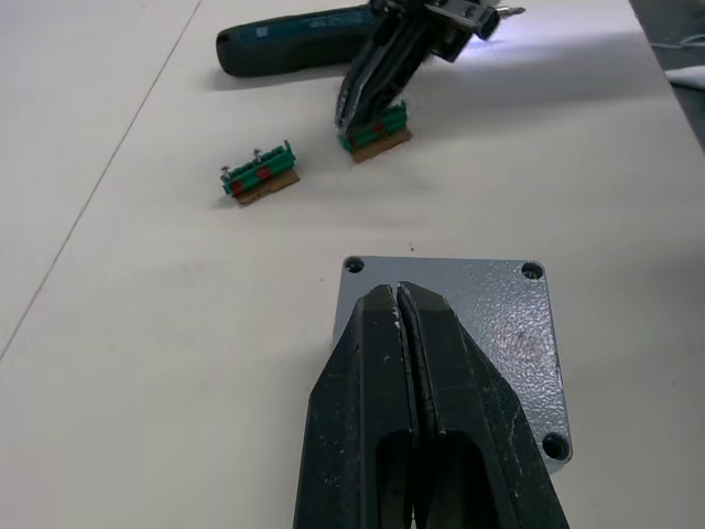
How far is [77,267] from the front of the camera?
0.247 meters

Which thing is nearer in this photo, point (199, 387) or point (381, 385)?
point (381, 385)

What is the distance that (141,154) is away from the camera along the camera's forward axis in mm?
297

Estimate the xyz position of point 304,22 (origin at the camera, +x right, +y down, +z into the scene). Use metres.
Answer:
(-0.034, -0.172, 0.305)

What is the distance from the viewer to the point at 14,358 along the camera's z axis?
220 mm

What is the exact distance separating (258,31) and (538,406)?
0.302m

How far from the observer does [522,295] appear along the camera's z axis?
0.140m

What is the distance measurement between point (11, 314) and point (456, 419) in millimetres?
270

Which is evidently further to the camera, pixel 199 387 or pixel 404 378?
pixel 199 387

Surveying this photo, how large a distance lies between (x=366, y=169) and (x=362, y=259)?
0.123 metres

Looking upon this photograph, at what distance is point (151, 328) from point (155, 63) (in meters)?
0.260

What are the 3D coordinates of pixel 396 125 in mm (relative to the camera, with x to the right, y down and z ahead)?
(26, -84, 260)

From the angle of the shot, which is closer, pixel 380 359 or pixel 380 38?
pixel 380 359

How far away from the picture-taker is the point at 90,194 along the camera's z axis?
0.920 feet

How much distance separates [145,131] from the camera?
310 mm

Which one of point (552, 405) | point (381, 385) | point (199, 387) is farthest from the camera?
point (199, 387)

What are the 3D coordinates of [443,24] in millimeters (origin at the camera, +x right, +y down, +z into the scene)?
(49, -128, 230)

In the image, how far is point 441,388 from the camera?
6.1 centimetres

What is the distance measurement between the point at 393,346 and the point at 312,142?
9.25 inches

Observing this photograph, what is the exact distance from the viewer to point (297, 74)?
33.0cm

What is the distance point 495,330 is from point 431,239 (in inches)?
3.84

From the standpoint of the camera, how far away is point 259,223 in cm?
25.0

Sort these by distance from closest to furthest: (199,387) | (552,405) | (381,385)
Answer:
(381,385)
(552,405)
(199,387)
